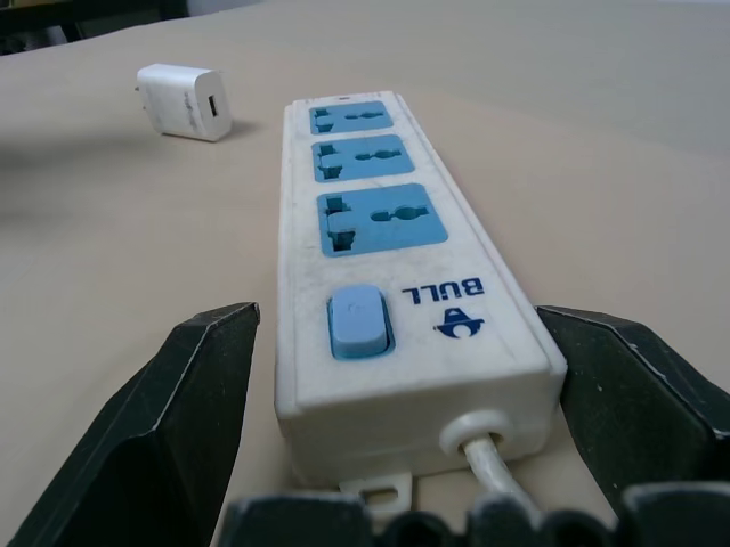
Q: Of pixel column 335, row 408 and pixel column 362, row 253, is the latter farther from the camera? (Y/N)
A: Y
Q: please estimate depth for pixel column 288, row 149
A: 16.2 centimetres
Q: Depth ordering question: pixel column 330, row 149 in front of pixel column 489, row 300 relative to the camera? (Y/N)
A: N
